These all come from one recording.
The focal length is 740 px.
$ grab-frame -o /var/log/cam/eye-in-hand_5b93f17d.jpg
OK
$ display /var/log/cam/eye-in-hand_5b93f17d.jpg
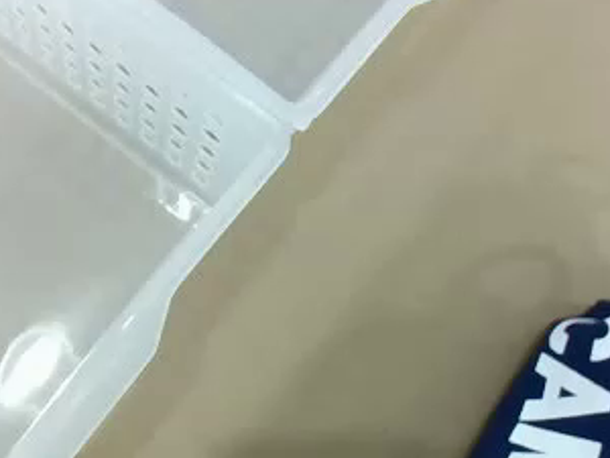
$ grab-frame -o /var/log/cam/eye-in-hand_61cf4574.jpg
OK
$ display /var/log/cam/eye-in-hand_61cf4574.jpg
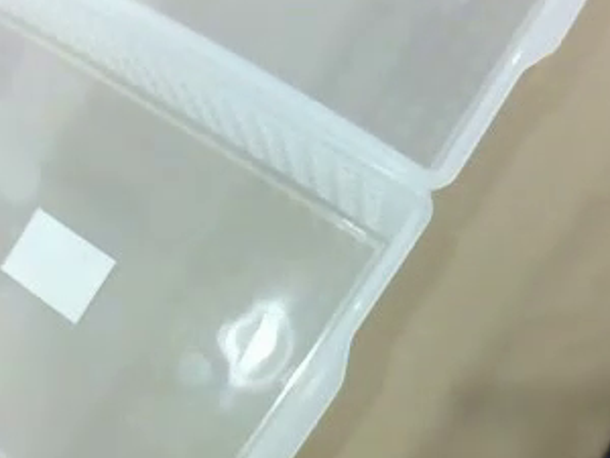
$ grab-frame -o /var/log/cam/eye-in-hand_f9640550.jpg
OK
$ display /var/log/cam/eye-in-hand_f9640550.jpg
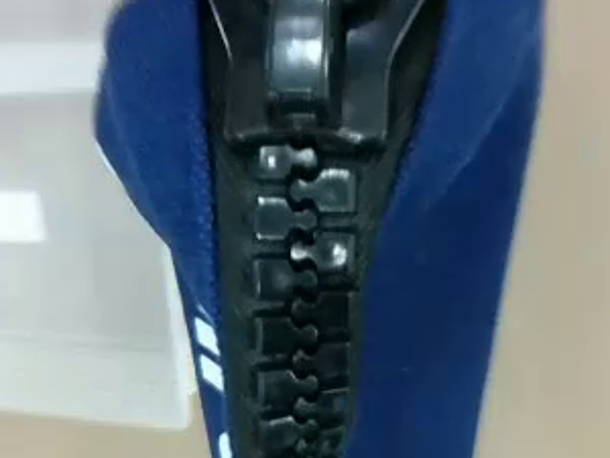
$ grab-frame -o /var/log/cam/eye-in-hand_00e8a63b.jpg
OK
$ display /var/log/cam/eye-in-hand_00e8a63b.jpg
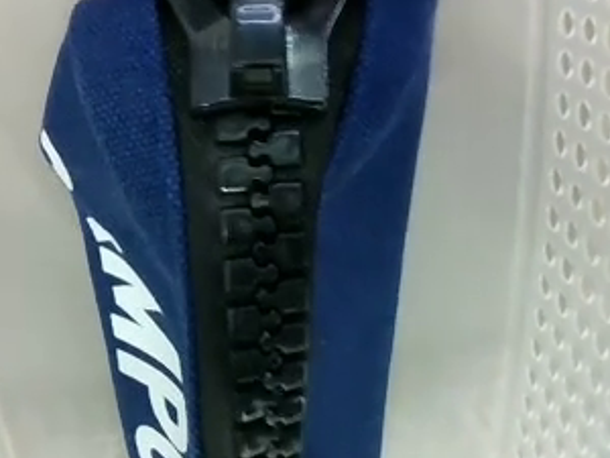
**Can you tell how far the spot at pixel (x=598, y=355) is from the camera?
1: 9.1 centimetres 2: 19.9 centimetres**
2

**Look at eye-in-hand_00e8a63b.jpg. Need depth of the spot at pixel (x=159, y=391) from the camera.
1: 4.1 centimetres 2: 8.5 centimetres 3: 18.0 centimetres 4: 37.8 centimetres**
3

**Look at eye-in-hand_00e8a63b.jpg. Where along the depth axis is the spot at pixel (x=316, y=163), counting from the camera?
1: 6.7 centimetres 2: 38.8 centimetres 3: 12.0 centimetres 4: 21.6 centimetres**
3

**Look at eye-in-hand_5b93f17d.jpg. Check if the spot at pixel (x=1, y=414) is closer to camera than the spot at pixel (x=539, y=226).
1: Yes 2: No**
1

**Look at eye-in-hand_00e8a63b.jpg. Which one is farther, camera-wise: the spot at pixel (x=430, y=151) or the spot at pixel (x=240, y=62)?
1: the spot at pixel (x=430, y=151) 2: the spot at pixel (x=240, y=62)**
1

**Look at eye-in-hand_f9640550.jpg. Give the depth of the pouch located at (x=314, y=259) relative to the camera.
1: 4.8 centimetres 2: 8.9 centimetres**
2

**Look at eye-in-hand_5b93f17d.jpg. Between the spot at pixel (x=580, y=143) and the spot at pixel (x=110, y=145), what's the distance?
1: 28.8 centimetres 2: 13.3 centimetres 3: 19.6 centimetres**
3

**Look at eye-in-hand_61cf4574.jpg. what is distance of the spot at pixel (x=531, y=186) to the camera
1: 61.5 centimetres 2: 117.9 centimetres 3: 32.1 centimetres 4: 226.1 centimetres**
3

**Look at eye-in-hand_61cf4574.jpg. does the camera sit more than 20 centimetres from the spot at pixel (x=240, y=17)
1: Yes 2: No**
1

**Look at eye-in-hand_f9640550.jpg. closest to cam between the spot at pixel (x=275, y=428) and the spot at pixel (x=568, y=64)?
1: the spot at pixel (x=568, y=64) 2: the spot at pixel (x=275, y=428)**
2

